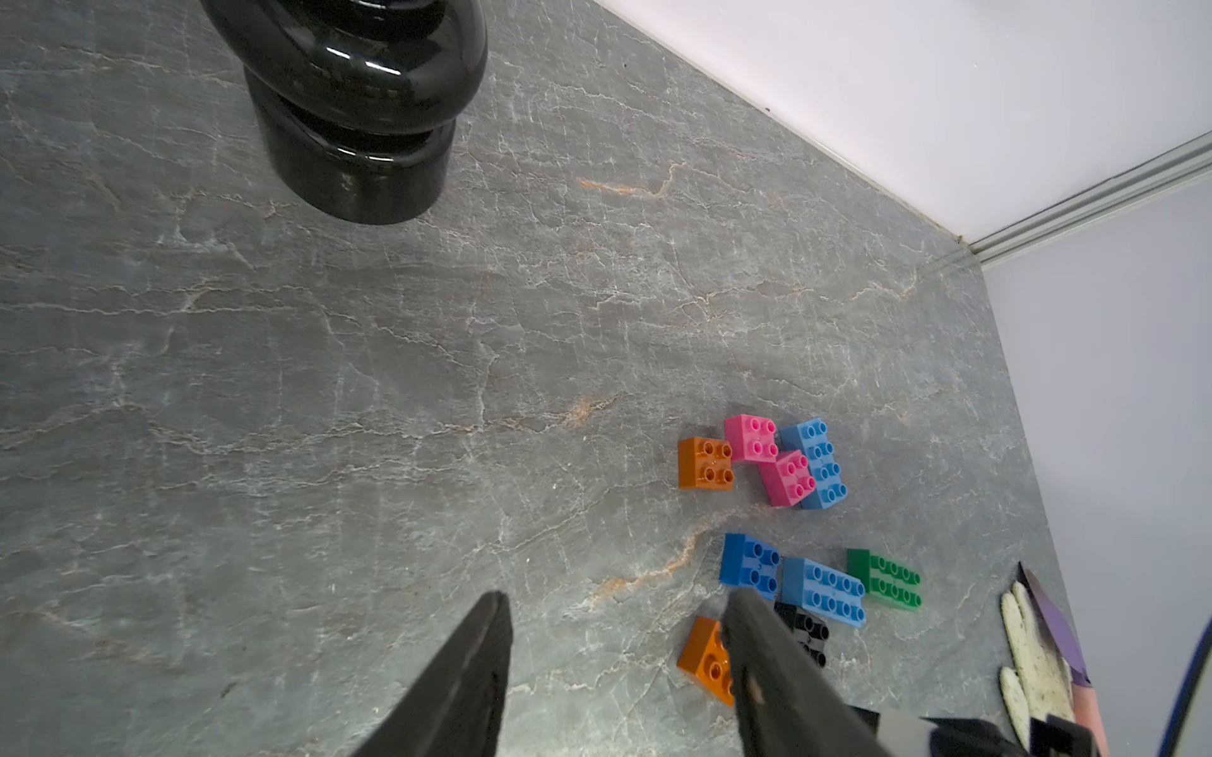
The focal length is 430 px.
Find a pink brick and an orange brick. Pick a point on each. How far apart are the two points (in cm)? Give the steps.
Pink brick: pixel (747, 429), depth ≈ 31.6 cm
Orange brick: pixel (704, 663), depth ≈ 25.1 cm
Offset in the image plane ≈ 12.9 cm
Depth offset = 31.6 - 25.1 = 6.5 cm
Total distance = √(offset in the image plane² + depth offset²) = √(12.9² + 6.5²) = 14.4 cm
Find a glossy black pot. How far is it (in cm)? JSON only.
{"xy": [363, 74], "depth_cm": 16.6}
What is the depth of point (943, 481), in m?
0.467
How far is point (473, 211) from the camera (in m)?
0.276
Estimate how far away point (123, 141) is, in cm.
19.8
